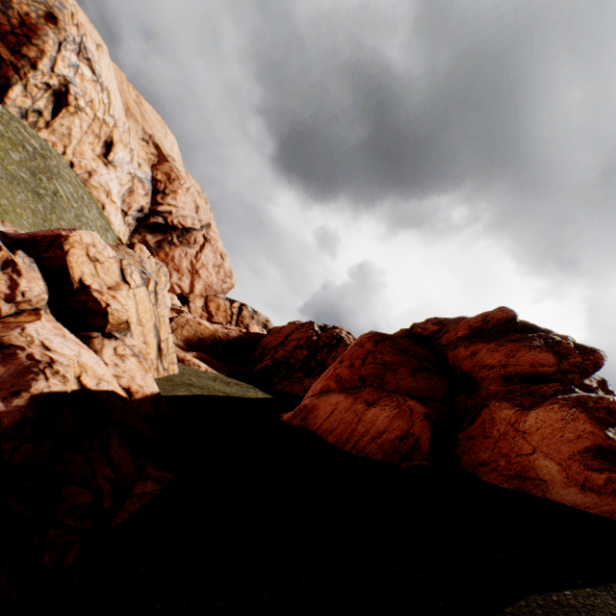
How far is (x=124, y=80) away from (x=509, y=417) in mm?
70297

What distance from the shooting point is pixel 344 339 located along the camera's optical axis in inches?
1384

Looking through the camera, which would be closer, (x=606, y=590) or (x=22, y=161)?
(x=606, y=590)

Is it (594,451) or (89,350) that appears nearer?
(594,451)

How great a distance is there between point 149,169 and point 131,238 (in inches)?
457

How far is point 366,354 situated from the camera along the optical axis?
14.1 m

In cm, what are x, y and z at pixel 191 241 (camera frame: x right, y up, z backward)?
(-2229, 1275, -5872)

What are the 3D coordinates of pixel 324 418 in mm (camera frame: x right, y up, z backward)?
(697, -4559, -12742)

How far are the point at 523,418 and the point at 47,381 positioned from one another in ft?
42.4

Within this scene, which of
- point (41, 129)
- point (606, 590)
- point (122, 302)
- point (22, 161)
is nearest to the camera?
point (606, 590)

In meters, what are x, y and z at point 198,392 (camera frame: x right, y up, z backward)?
(-6.47, -4.99, -18.25)

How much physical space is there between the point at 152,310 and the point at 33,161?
21.2 m

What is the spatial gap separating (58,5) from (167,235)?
30919 mm

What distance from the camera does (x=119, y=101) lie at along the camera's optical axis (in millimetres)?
40219

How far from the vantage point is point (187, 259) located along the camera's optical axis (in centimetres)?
5878

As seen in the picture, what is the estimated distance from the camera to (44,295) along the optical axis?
11.9 m

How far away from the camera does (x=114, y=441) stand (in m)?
8.99

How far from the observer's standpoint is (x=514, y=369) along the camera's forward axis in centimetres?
1078

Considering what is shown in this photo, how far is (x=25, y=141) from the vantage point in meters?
27.3

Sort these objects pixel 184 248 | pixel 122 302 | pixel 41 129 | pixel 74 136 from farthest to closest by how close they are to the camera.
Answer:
pixel 184 248, pixel 74 136, pixel 41 129, pixel 122 302

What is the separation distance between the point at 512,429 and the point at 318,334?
27.1m

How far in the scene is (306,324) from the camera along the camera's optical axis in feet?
123

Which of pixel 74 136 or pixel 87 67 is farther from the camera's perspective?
pixel 74 136
